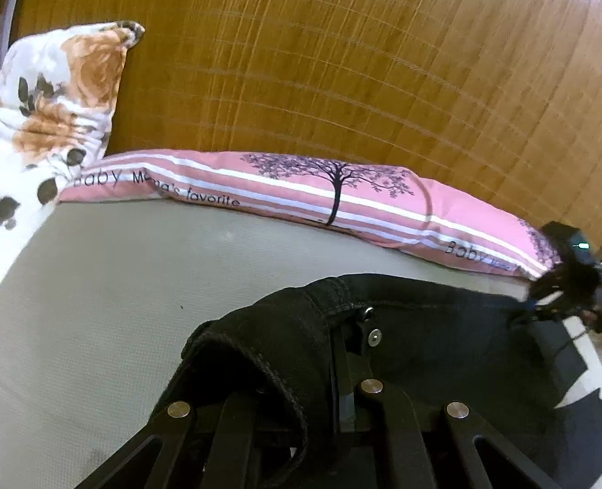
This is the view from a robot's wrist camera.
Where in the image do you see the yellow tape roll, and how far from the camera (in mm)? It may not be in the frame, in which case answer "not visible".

not visible

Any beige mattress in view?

Yes.

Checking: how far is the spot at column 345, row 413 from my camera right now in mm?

67 mm.

